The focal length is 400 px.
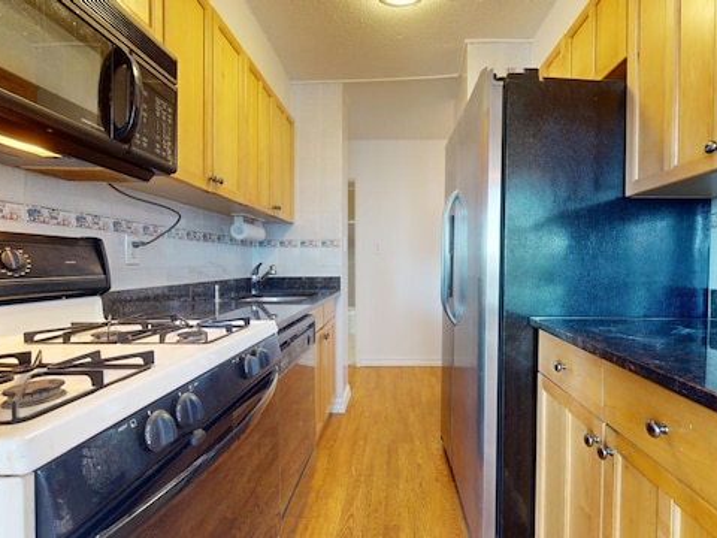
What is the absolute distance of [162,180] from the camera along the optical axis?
4.54 feet

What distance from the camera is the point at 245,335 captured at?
106 cm

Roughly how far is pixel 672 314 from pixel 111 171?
70.3 inches

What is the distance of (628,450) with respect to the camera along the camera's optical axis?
835mm

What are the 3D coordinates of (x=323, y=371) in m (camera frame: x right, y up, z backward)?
(-0.19, -0.60, -2.37)

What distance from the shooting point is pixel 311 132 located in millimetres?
3010

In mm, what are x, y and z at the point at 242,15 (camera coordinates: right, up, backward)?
(-566, 1268, -2071)

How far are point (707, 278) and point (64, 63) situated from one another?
6.21 feet

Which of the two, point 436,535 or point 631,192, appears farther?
point 436,535

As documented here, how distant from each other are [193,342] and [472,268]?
1012mm

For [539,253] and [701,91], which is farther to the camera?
[539,253]

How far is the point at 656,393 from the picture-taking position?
737mm

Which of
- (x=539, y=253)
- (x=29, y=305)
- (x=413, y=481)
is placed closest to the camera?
(x=29, y=305)

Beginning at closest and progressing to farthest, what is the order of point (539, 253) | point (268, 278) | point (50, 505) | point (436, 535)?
point (50, 505)
point (539, 253)
point (436, 535)
point (268, 278)

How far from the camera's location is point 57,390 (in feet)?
1.98

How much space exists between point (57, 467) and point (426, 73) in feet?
9.38

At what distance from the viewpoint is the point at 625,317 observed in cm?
130

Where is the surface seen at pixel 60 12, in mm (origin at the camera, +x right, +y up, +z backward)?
(-566, 492, -829)

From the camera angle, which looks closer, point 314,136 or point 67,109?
point 67,109

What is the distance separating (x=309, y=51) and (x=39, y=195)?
6.05 ft

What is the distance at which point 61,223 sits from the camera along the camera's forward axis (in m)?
1.30

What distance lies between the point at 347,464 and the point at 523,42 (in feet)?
8.69

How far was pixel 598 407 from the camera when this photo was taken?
95 cm
